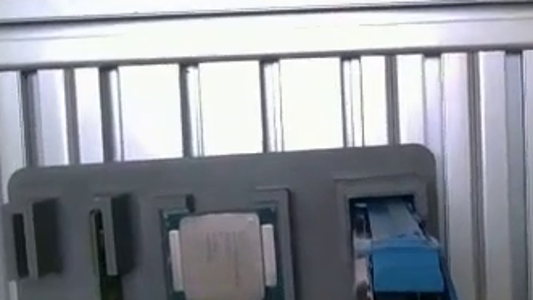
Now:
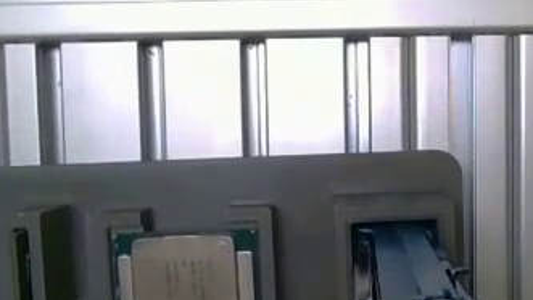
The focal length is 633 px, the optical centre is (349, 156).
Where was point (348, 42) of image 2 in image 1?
[344, 60]
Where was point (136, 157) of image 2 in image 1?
[178, 153]
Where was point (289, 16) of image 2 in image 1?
[297, 41]
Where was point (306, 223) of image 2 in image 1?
[314, 202]
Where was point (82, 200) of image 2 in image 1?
[139, 189]
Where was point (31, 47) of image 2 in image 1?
[95, 70]
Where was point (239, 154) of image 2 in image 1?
[260, 149]
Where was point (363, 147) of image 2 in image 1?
[357, 142]
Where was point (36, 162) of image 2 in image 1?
[100, 159]
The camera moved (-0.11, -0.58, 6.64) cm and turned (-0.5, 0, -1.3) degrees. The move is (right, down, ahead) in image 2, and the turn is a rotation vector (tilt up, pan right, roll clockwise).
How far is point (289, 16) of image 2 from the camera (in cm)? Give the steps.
Same point in image 1: (297, 41)
Lens distortion: small
With the camera's turn undone = (297, 41) rotated by (0.5, 0, 1.3) degrees = (300, 34)
Parallax in y = 34 - 16 = 18 px
Pixels from centre = 34 - 156 = -122 px
Depth = (focal length · move down - pixels from centre · move ahead) / parallax = (633 · (-0.58) - (-122) · 6.64) / 18 = (-367.14 - (-810.08)) / 18 = 442.94 / 18 = 24.6 cm
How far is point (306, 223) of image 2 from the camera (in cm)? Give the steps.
Same point in image 1: (314, 202)
Lens distortion: small
With the camera's turn undone = (314, 202) rotated by (0.5, 0, 1.3) degrees = (313, 196)
Parallax in y = 196 - 223 = -27 px
Pixels from centre = 196 - 156 = 40 px
Depth = (focal length · move down - pixels from centre · move ahead) / parallax = (633 · (-0.58) - 40 · 6.64) / (-27) = (-367.14 - 265.6) / (-27) = -632.74 / (-27) = 23.4 cm
